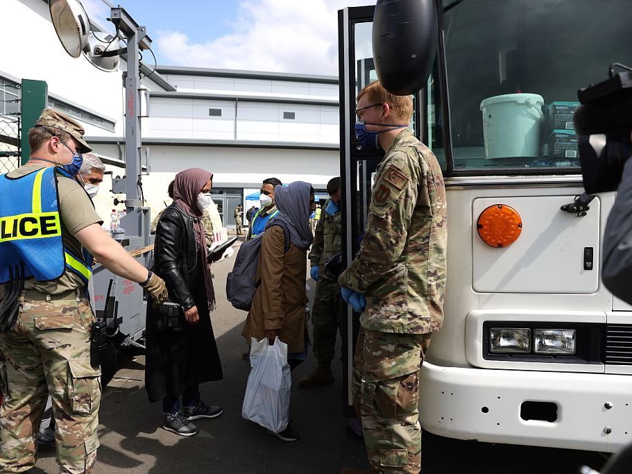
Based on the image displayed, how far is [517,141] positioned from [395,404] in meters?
1.42

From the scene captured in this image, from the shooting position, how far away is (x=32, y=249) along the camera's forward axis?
2313 mm

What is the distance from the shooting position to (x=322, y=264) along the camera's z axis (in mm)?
4804

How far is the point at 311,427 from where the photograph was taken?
370 cm

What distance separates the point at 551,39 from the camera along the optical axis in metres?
2.57

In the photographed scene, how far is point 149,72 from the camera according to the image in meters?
7.90

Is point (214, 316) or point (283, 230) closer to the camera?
point (283, 230)

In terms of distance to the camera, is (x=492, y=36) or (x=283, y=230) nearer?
(x=492, y=36)

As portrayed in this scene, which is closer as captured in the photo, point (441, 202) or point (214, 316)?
point (441, 202)

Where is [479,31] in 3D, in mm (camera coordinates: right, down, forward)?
(874, -1097, 2660)

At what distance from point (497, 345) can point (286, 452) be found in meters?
1.70

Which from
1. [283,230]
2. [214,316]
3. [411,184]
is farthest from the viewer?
[214,316]

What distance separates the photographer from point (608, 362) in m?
2.29

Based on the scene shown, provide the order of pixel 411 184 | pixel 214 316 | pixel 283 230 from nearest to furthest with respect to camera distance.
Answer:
pixel 411 184 → pixel 283 230 → pixel 214 316

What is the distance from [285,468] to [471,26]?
282 cm

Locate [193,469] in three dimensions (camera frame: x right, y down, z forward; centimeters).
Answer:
(-77, 146, 309)

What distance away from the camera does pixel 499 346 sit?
2.39 meters

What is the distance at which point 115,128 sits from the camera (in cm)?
2960

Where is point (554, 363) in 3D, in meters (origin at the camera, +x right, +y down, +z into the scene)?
(1.10, 0.59, 2.32)

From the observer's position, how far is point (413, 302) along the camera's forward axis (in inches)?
92.3

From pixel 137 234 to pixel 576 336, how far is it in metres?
4.95

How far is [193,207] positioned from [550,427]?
260cm

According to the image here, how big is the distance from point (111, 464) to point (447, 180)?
2.70 meters
